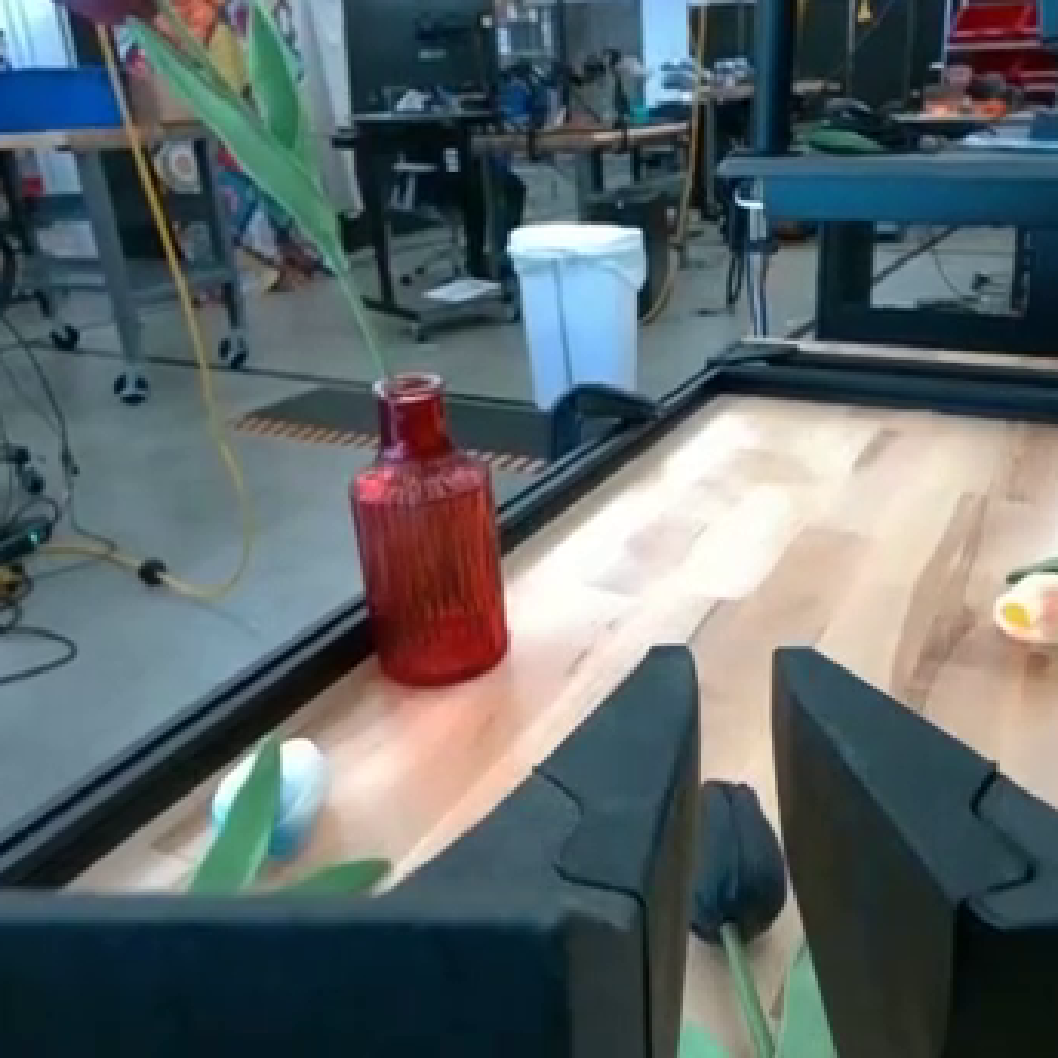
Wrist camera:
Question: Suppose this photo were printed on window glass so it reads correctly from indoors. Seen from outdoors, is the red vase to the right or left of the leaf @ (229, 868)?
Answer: left

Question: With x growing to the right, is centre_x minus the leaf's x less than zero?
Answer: no

